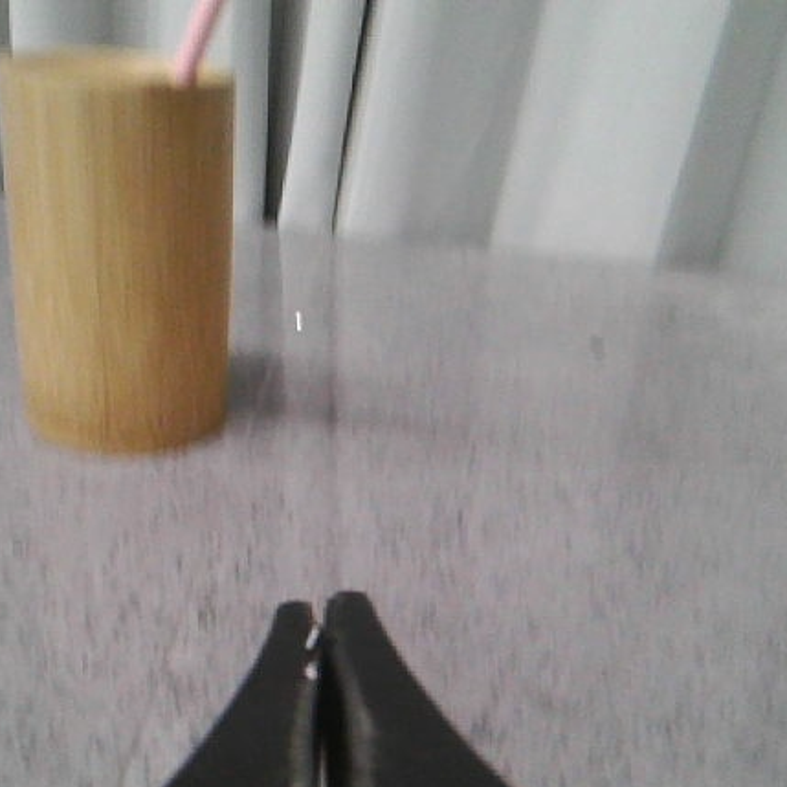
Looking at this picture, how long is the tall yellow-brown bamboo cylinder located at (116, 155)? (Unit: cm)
15.2 centimeters
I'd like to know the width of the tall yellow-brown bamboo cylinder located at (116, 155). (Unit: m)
0.075 meters
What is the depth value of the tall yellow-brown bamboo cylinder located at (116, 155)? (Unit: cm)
28.4 centimeters
